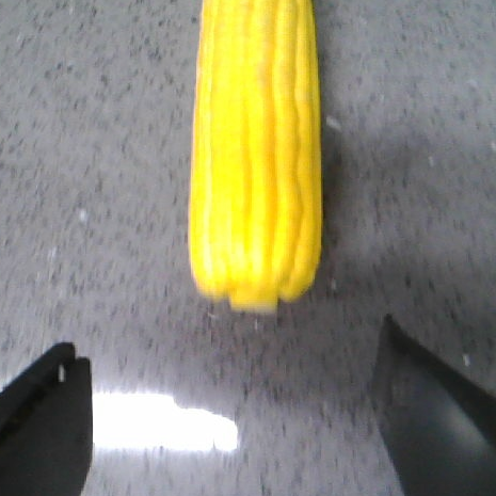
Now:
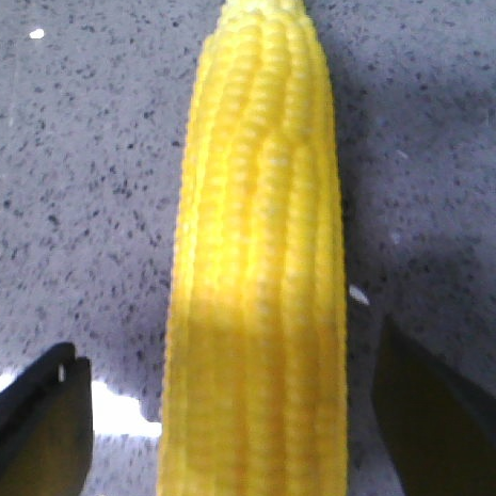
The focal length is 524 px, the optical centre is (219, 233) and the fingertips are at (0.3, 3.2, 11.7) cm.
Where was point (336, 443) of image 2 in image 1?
[314, 199]
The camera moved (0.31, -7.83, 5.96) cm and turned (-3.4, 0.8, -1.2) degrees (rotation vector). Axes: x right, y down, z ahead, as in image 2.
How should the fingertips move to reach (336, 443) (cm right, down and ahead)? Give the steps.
Same point in image 1: (314, 199)
Lens distortion: small
Corrected for the turn = (314, 199) rotated by (3.4, -0.8, 1.2) degrees = (308, 170)
Parallax in y = 170 - 443 = -273 px
Pixels from centre = 170 - 233 = -63 px
Depth = (focal length * move down - pixels from centre * move ahead) / parallax = (524 * (-7.83) - (-63) * 5.96) / (-273) = (-4102.92 - (-375.48)) / (-273) = -3727.44 / (-273) = 13.7 cm
Right of the camera = (x - centre x) * depth / focal length = (336 - 219) * 13.7 / 524 = 3.1 cm
Down from the camera = (y - centre y) * depth / focal length = (443 - 233) * 13.7 / 524 = 5.5 cm
From the fingertips = (right, down, depth) - fingertips = (3.1, 5.5, 13.7) - (0.3, 3.2, 11.7) = (2.8, 2.3, 2.0) cm
Would the fingertips close on that exact spot? no
